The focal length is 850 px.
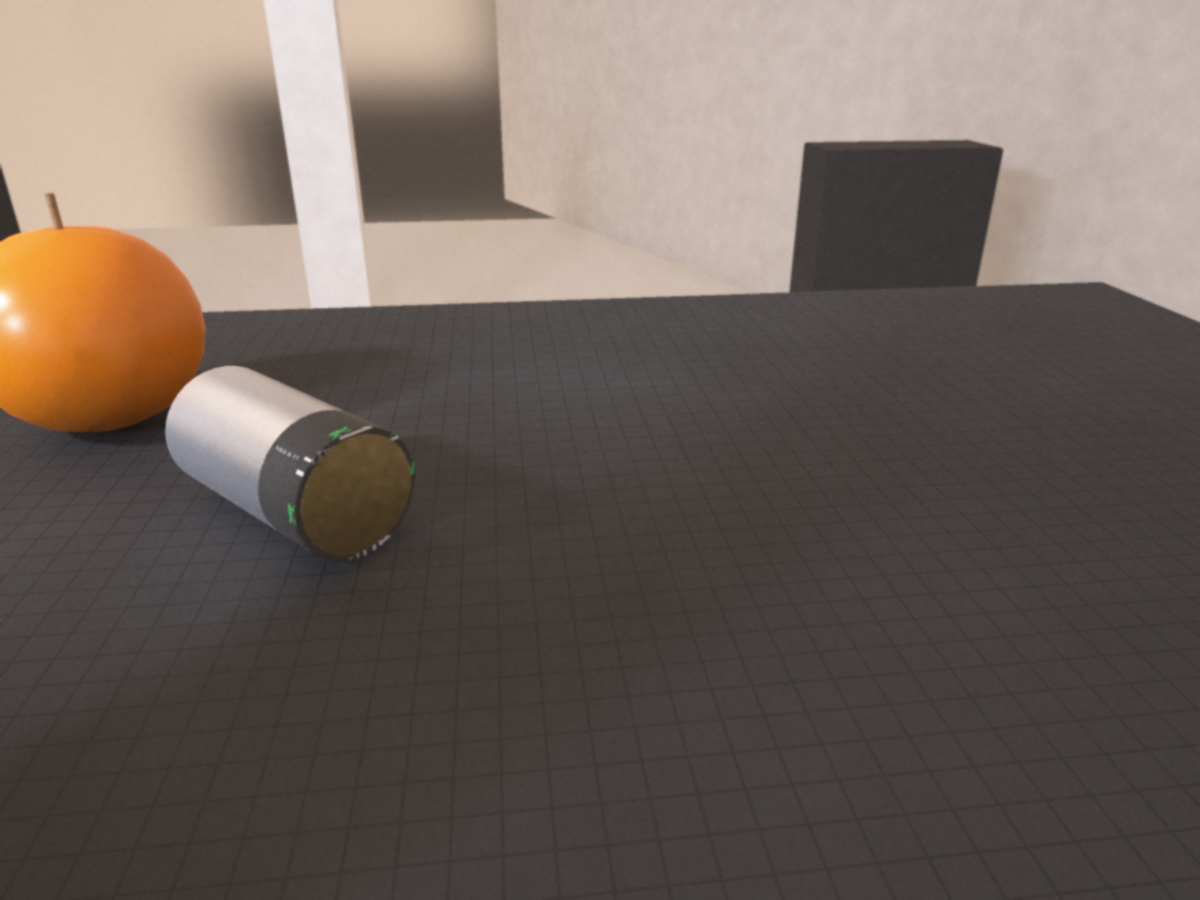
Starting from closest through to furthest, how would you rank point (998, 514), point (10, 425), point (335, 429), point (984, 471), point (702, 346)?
1. point (335, 429)
2. point (998, 514)
3. point (984, 471)
4. point (10, 425)
5. point (702, 346)

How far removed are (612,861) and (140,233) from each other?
4.688 meters

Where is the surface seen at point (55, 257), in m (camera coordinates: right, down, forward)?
(-0.151, -0.053, 0.237)

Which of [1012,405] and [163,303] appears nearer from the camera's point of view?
[163,303]

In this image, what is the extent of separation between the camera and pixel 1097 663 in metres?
0.171

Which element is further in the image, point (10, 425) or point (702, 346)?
point (702, 346)

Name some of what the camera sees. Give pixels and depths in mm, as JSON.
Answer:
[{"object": "battery", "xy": [292, 461], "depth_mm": 189}]

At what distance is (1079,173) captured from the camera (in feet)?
6.692

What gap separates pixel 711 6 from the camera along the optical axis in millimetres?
3044

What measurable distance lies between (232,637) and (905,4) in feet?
8.789

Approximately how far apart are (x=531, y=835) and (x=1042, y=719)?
96 mm

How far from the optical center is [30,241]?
0.791ft

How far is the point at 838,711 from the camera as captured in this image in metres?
0.159

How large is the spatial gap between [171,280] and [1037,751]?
10.03 inches

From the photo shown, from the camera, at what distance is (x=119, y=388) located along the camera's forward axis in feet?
0.806

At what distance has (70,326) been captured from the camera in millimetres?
233

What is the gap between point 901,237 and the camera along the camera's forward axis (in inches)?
69.11

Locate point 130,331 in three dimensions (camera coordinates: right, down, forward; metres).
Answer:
(-0.133, -0.034, 0.242)
